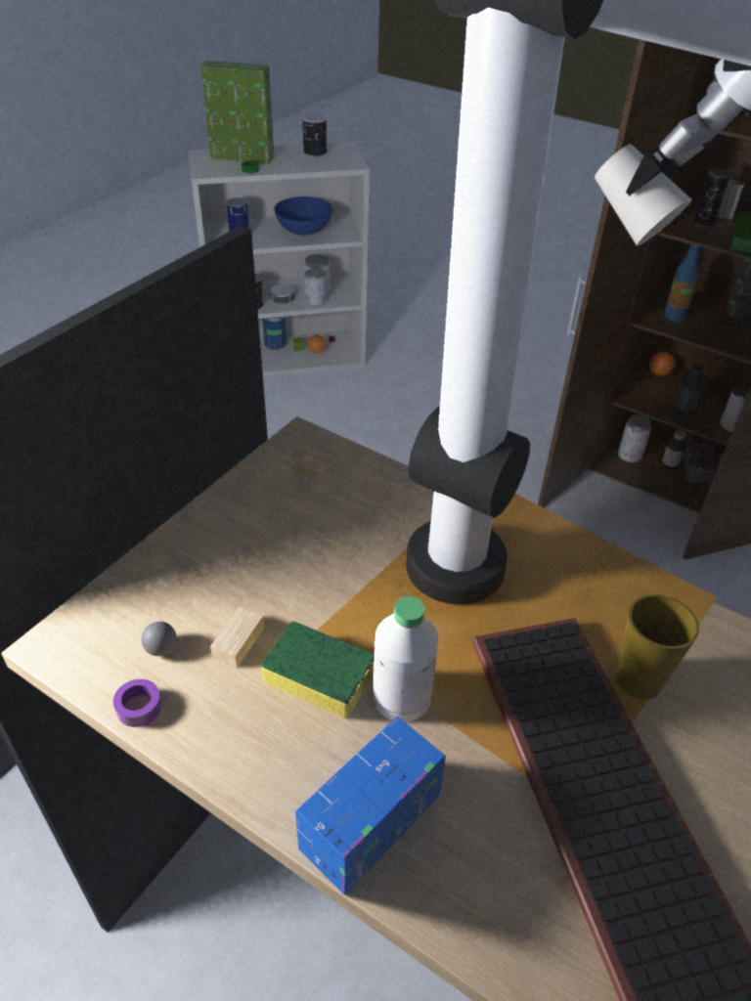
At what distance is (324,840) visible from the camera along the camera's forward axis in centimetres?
73.1

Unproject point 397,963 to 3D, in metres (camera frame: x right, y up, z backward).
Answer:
(0.042, -0.885, -1.597)

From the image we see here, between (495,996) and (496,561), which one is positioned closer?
(495,996)

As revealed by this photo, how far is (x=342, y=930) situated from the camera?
163.8 centimetres

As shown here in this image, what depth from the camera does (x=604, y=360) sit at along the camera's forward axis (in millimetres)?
2322

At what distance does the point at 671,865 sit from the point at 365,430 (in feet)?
6.950

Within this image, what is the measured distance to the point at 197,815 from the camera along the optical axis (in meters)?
1.751

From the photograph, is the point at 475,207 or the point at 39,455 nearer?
the point at 475,207

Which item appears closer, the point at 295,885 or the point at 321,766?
the point at 321,766

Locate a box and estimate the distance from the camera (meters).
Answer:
(370, 804), 0.752 meters

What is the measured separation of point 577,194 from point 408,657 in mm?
3971

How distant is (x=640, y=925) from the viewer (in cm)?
74.1

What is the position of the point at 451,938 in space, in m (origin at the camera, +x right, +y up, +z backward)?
(0.068, -0.391, -0.745)

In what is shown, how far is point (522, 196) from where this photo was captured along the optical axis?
0.692 metres

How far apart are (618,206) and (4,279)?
10.024ft

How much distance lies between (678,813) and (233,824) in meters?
0.440

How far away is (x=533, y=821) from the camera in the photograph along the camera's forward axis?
0.826 m

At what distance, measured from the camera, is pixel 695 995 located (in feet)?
2.298
